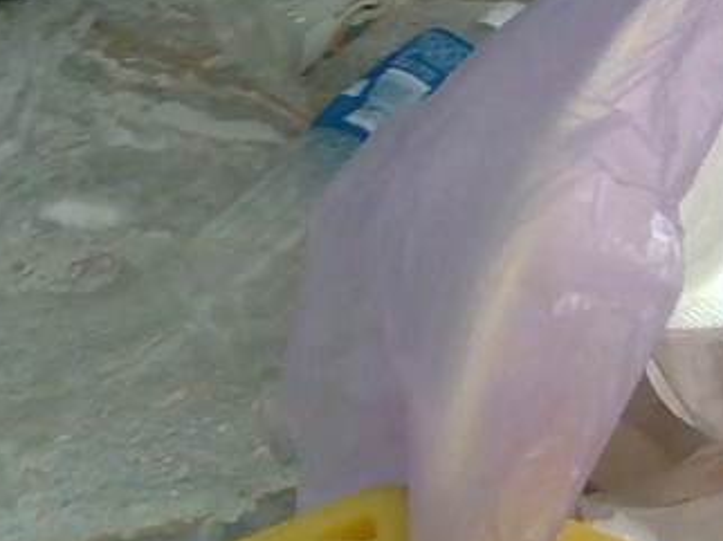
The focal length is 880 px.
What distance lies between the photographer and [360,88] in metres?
0.366

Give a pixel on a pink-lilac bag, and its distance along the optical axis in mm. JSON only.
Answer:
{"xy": [533, 248], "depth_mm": 76}

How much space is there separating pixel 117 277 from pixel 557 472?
337mm

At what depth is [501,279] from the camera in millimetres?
75

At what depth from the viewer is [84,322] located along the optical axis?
0.377 m

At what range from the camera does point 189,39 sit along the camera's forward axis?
1.371 ft

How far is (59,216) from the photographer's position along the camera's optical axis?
38.7 centimetres

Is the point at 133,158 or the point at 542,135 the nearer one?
the point at 542,135

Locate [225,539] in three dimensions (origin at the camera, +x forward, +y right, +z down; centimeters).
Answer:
(36.2, -5.4, 10.7)

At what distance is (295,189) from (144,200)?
6.7cm

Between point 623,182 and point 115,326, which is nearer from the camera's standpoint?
point 623,182

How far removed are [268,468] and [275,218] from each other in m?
0.108

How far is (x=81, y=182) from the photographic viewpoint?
0.393 meters

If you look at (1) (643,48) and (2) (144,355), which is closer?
(1) (643,48)

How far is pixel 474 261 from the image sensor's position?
0.258 feet

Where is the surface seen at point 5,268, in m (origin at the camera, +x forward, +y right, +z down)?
(0.379, -0.150, -0.001)

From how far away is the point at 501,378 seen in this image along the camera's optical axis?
0.073 meters
